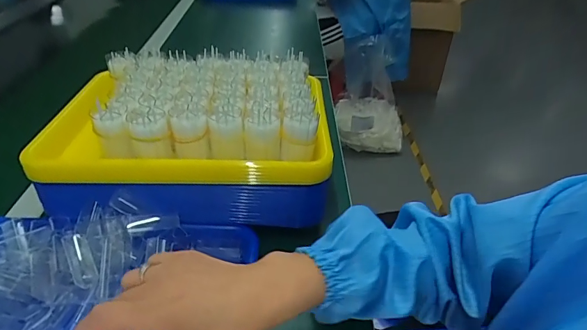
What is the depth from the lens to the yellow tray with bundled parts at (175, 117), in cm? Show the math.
Edges: (19, 155), (332, 159)
Physical size across the line of sight ≈ 39.1 cm
Size in the image = √((332 - 19)² + (159 - 155)²) = 313 px
Focal length ≈ 400 px
Depth = focal length × physical size / size in the image = 400 × 39.1 / 313 = 50.0 cm
